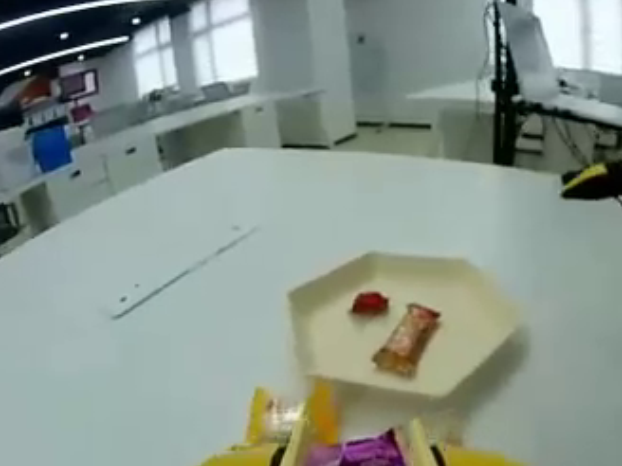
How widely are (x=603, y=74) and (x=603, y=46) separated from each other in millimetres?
327

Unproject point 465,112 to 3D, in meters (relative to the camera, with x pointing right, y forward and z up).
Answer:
(0.851, 2.078, 0.700)

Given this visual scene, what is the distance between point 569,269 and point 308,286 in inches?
12.42

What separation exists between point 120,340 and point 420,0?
4816 millimetres

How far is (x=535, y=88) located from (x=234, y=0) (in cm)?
557.6

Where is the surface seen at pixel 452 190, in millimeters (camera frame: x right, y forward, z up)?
(255, 698, 82)

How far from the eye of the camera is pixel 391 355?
31.7cm

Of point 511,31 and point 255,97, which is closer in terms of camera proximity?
point 511,31

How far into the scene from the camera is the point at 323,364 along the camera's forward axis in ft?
1.093

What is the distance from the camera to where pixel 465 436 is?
24.3 cm

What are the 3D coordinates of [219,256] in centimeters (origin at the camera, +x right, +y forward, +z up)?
(-13.5, 57.6, -3.3)

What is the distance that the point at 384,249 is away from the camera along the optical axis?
1.721 ft

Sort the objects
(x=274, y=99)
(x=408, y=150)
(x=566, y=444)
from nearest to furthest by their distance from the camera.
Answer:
1. (x=566, y=444)
2. (x=274, y=99)
3. (x=408, y=150)

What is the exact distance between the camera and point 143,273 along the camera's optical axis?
1.829 feet

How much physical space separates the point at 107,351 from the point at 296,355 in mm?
242

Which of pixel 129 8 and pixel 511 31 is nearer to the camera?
pixel 511 31

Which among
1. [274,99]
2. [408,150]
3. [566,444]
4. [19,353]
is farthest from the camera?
[408,150]

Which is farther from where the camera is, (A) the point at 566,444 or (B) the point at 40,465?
(B) the point at 40,465

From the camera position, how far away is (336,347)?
351 millimetres

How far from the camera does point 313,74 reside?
408.4 centimetres

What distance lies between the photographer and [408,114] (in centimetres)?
465.0

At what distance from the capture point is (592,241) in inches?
18.24

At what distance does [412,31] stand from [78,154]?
376.2 centimetres
